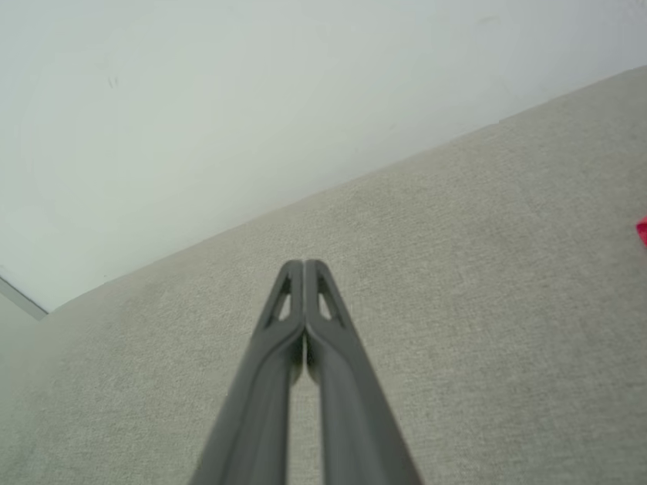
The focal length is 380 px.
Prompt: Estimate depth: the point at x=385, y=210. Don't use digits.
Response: Thirty-eight centimetres

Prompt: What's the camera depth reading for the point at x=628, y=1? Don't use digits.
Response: Fifty-one centimetres

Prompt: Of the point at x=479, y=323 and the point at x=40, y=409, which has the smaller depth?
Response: The point at x=479, y=323

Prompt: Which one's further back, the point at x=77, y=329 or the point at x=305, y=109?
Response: The point at x=305, y=109

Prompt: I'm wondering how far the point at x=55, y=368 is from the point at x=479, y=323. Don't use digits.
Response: Fifty-one centimetres

